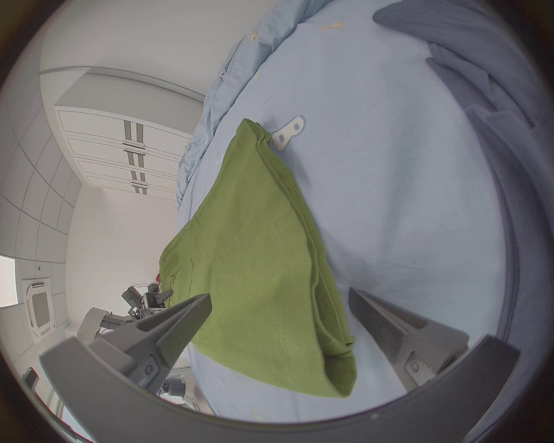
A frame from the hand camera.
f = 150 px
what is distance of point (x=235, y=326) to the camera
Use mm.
Around 123 mm.
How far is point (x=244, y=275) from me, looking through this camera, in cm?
Somewhere near 13.0 cm.
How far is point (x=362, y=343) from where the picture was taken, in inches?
It's about 2.4 in away.
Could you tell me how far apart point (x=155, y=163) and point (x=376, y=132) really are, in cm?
Roughly 194.5 cm.
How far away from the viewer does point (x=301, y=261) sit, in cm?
9.0 cm or so.
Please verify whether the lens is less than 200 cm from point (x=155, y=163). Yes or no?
yes
